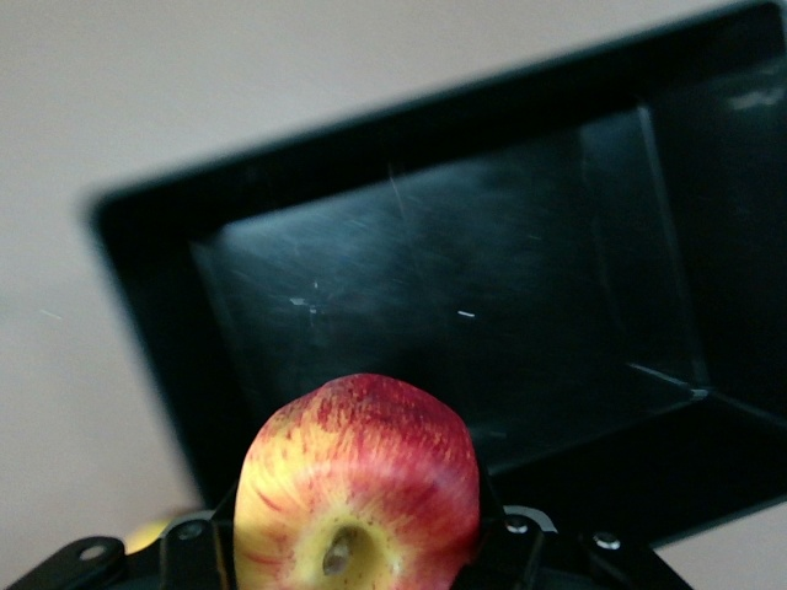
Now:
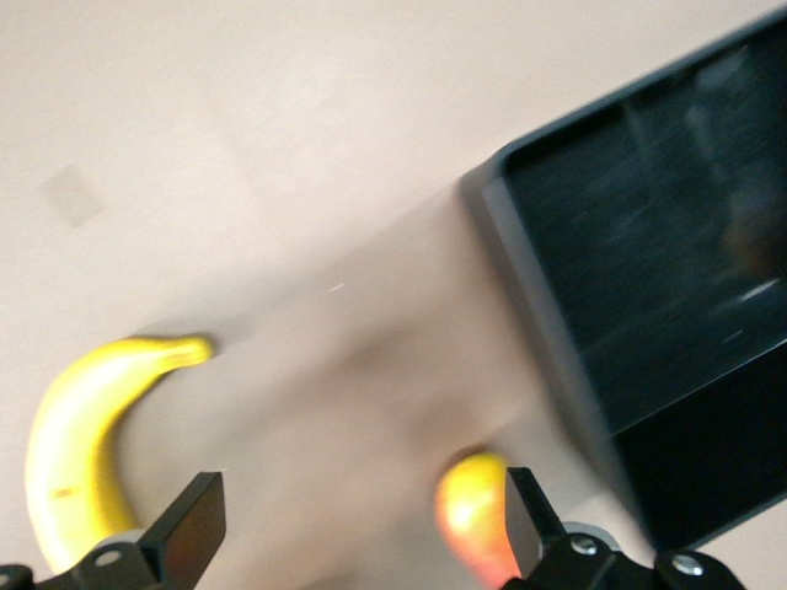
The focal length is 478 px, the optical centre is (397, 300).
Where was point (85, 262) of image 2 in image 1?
out of view
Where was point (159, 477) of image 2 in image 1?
out of view
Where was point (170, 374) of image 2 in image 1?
out of view
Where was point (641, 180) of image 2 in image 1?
[407, 250]
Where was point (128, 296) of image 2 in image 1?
out of view
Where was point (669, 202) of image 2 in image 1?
[438, 278]
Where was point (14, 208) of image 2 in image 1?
out of view
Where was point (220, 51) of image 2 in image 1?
out of view
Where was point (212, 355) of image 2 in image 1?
out of view
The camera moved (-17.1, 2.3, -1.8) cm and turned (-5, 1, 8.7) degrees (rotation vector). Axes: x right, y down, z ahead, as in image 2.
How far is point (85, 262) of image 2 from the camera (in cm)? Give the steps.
Match in image 1: out of view, so can't triangulate
Estimated depth ≈ 28.3 cm
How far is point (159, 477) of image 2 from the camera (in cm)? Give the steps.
Match in image 1: out of view, so can't triangulate
Estimated depth ≈ 31.3 cm
